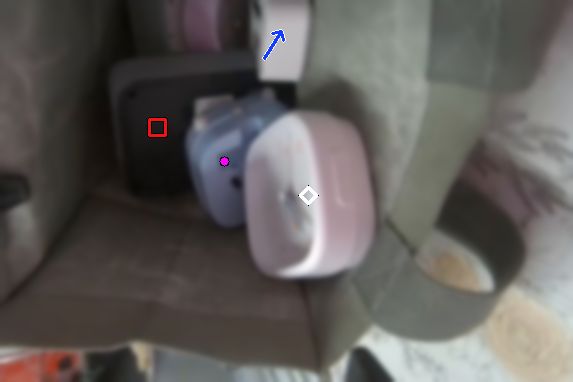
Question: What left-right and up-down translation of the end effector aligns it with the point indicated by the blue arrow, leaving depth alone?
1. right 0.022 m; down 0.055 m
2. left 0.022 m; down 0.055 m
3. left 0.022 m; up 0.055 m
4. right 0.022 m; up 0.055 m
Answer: 4

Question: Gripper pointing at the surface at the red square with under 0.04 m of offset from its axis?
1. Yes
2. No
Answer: 2

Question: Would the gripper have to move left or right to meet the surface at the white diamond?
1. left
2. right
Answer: 2

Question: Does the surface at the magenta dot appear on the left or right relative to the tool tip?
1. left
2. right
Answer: 1

